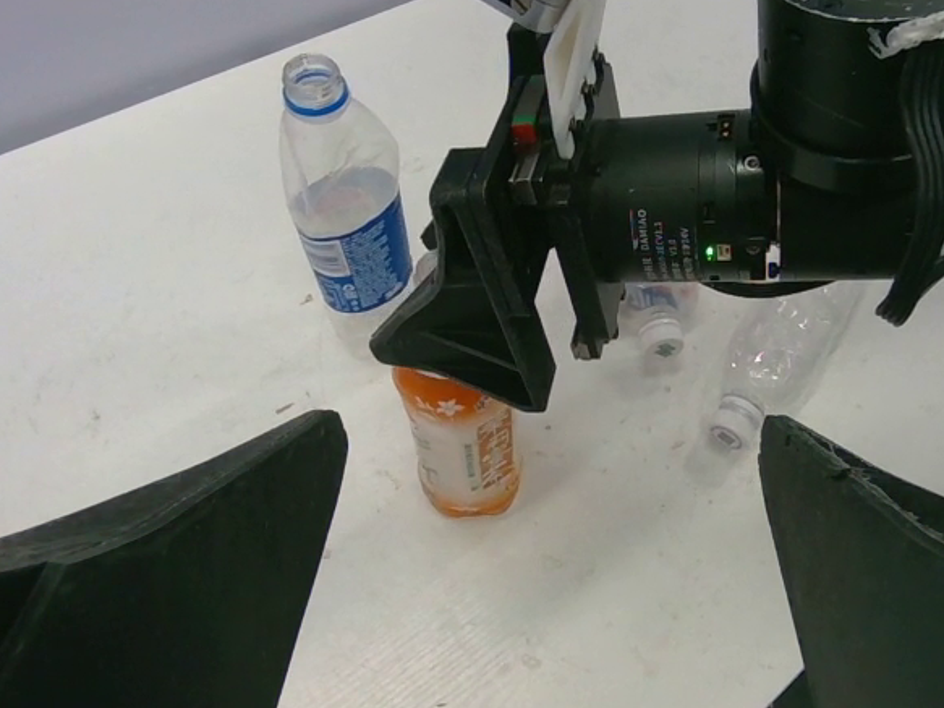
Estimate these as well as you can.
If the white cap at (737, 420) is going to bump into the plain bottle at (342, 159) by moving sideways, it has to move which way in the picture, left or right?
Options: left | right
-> left
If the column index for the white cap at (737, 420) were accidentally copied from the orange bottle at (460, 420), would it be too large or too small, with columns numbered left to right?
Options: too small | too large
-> too small
